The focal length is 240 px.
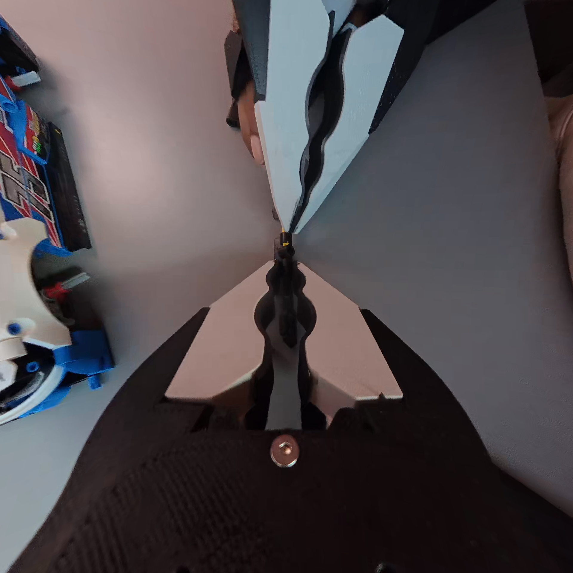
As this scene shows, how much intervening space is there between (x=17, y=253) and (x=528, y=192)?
0.30 meters

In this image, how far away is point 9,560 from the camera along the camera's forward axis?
13.1 centimetres

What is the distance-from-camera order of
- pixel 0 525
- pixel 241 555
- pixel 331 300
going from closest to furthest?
pixel 241 555 → pixel 331 300 → pixel 0 525

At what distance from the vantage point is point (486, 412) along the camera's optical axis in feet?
0.46

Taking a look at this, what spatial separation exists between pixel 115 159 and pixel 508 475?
31.1cm

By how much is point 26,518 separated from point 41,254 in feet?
0.51

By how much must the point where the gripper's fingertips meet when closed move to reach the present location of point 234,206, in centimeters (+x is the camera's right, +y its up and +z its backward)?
(-3.6, 4.0, -1.2)

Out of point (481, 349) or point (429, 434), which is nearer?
point (429, 434)

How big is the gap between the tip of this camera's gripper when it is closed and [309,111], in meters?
0.12

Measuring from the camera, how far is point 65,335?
0.12 meters

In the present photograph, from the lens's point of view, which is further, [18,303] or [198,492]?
[18,303]

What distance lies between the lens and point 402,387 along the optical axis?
6.7 centimetres

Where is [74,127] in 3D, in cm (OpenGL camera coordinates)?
(-15.5, 11.7, -17.6)

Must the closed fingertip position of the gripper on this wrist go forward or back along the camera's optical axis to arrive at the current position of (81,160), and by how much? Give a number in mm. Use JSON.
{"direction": "forward", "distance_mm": 19}

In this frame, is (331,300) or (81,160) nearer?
(331,300)

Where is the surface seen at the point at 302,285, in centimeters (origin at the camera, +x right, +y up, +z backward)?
(0.7, 0.0, -11.3)

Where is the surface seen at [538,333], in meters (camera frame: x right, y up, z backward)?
(0.154, -0.029, -0.146)

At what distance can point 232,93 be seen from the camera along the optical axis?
0.429 feet

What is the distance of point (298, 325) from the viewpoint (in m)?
0.15

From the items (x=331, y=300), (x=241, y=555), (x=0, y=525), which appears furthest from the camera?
(x=0, y=525)

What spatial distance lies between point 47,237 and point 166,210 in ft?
0.22

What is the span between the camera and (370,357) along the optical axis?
7.6 centimetres

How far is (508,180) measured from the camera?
16.5 cm

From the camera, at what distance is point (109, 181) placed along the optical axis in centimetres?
16.9

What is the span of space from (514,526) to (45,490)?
0.21m

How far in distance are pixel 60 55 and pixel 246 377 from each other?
0.947 feet

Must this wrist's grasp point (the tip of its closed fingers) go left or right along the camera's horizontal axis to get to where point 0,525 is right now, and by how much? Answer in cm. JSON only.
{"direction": "left", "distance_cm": 16.0}
